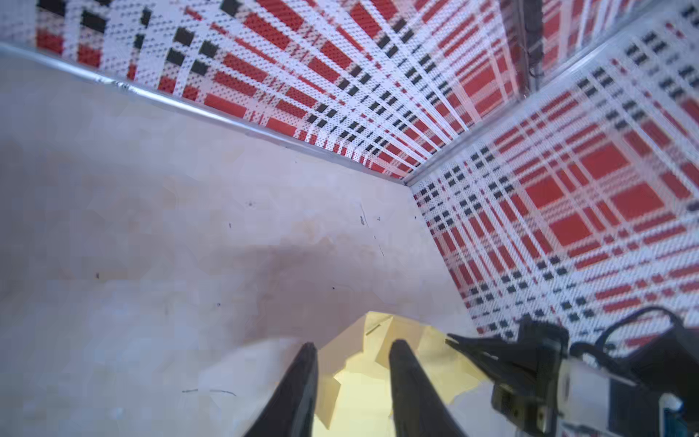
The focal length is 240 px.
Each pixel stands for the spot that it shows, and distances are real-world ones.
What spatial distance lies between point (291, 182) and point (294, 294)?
0.633 feet

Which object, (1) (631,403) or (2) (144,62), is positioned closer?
(1) (631,403)

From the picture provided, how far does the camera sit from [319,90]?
1.596 ft

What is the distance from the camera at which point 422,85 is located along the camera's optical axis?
1.875 ft

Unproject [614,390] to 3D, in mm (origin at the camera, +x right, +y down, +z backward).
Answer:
(172, 108, -163)

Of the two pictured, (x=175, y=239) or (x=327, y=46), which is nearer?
(x=175, y=239)

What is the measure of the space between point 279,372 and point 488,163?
80.8cm

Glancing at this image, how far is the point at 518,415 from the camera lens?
0.25m

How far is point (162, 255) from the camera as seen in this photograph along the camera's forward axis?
0.823 ft

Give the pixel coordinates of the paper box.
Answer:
(435, 363)

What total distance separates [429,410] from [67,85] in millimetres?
420

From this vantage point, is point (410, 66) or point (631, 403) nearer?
point (631, 403)

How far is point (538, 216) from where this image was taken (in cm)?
71.7

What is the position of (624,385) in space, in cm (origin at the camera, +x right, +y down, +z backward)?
(17.8, 10.5, -16.3)

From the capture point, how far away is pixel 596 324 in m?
0.63

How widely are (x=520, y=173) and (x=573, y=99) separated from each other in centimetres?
21.9

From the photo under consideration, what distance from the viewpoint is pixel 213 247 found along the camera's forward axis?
0.29 metres

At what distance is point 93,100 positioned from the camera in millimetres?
273
